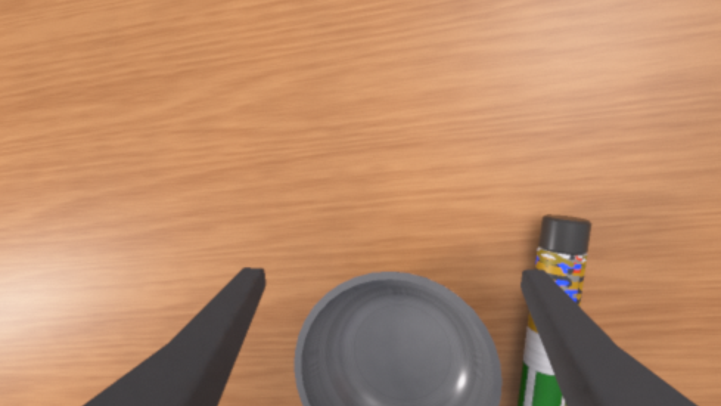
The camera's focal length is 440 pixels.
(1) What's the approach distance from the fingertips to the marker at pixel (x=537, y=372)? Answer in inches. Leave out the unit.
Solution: 0.3
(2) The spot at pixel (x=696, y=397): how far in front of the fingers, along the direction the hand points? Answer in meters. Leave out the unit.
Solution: 0.008
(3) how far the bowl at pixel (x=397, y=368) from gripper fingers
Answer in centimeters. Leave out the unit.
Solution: 6.8
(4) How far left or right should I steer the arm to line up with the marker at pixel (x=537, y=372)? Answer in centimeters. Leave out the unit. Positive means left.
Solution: -5.5
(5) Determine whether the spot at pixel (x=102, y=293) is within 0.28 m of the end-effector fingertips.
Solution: Yes
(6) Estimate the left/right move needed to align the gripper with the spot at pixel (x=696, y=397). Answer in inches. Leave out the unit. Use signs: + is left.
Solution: -4.7
